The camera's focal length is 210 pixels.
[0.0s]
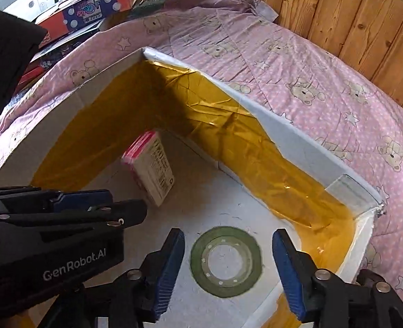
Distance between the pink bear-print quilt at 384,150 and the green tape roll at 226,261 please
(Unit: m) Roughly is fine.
Around 0.29 metres.
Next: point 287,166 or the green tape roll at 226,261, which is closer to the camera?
Point 287,166.
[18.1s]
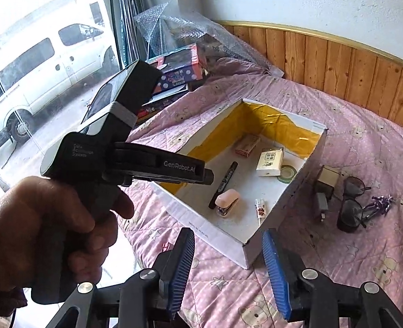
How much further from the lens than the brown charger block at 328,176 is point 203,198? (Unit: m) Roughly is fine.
Around 0.09 metres.
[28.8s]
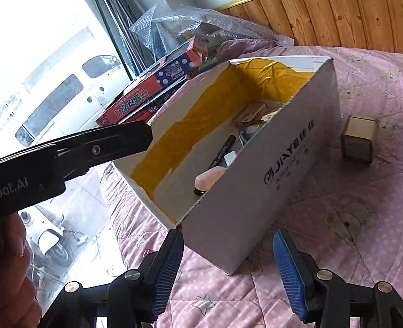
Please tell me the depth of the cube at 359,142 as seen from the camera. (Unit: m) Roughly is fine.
Around 0.22 metres.
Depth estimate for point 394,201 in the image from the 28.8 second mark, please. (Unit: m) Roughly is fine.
Around 0.17 metres.
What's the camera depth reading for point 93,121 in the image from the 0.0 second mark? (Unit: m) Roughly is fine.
Around 0.18 metres.
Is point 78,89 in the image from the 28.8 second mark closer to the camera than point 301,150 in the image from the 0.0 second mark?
No.
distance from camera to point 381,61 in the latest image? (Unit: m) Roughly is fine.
Around 0.34 metres.
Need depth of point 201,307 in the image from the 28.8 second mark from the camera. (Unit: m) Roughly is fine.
Around 0.21 metres.
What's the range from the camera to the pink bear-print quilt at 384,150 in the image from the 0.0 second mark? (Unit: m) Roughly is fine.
Around 0.24 metres.
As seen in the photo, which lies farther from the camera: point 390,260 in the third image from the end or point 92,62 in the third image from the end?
Point 92,62 in the third image from the end.
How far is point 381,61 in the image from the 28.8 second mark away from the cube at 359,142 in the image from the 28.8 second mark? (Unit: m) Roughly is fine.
Around 0.36 metres.
